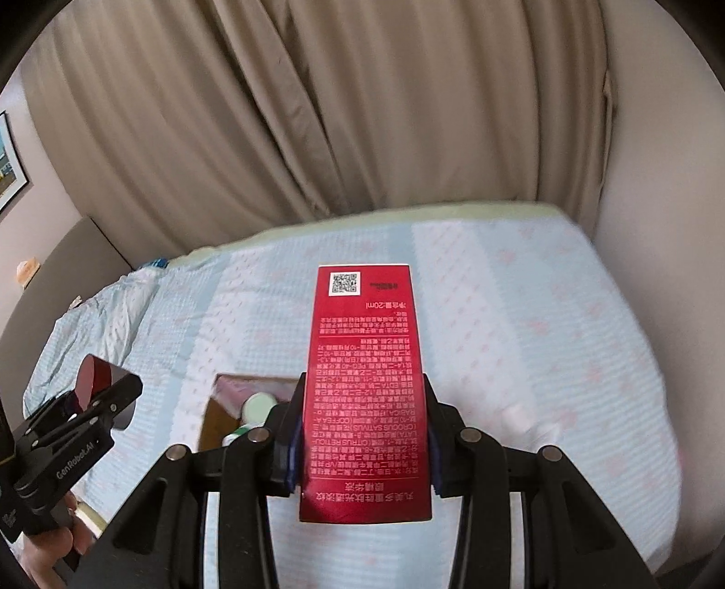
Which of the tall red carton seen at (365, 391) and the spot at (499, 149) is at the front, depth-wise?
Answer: the tall red carton seen at (365, 391)
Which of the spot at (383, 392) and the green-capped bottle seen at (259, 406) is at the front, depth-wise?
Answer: the spot at (383, 392)
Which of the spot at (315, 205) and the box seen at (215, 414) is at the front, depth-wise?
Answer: the box seen at (215, 414)
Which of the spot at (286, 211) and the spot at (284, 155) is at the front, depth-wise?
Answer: the spot at (284, 155)
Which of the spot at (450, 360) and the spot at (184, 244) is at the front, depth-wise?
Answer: the spot at (450, 360)
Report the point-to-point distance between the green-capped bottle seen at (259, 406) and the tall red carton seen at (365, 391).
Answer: 44.3 centimetres
